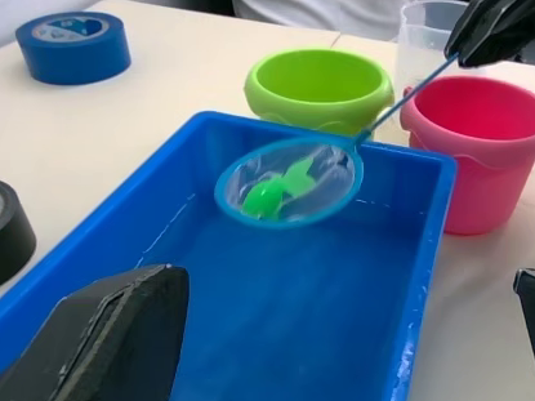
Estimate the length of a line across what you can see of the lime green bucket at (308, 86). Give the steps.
Real size ~ 10.9 cm
Edge pixels: (248, 76), (391, 102)
Size in the image = sqrt((391 - 248)**2 + (102 - 76)**2) = 145 px
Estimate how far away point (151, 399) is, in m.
0.074
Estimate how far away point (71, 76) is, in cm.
56.5
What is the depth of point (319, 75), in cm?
44.1
